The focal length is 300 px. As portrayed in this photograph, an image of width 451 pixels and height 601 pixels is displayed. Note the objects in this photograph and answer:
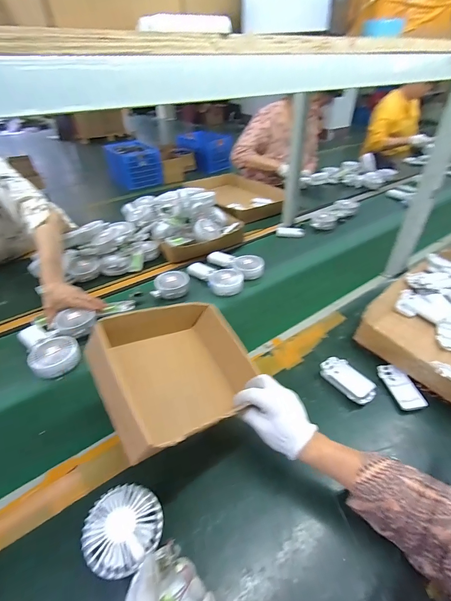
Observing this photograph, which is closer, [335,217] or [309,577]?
[309,577]

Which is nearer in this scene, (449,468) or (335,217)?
(449,468)

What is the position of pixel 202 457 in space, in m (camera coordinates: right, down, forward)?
(-0.038, 0.253, 0.488)

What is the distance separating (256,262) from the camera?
0.889 metres

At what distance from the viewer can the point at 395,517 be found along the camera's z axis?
365mm

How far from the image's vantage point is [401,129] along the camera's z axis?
202.8 cm

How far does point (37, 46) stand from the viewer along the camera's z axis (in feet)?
0.798

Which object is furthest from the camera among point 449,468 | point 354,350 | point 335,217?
point 335,217

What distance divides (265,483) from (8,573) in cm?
35.2

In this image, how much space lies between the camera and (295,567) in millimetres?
388

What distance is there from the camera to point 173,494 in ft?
1.465

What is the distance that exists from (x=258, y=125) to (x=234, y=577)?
1.633 m

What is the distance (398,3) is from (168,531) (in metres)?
0.887

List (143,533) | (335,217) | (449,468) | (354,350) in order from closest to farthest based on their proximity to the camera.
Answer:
(143,533) < (449,468) < (354,350) < (335,217)

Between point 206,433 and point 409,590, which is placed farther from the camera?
point 206,433

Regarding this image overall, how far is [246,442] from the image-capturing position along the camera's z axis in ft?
1.658

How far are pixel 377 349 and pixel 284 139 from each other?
1248mm

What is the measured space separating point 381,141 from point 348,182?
2.483 feet

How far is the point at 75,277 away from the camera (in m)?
0.878

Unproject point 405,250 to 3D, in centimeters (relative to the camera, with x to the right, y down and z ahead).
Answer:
(49.5, -13.8, 83.4)

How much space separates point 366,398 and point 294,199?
2.568 feet

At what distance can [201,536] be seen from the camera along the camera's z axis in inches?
16.18

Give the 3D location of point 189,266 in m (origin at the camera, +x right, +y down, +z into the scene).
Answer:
(-0.109, -0.106, 0.933)
